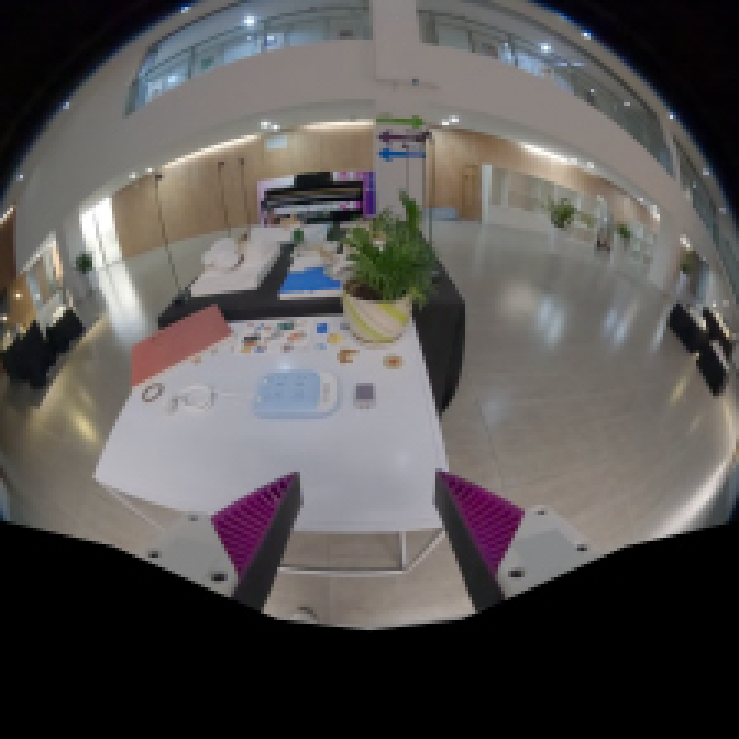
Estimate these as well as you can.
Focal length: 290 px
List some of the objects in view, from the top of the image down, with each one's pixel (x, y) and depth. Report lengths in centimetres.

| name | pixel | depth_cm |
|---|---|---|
| potted green plant | [562, 212] | 356.8 |
| potted green plant | [390, 275] | 59.7 |
| blue folder | [311, 282] | 104.9 |
| red folder | [206, 328] | 82.5 |
| light blue power strip | [301, 394] | 58.6 |
| white cable | [209, 394] | 60.8 |

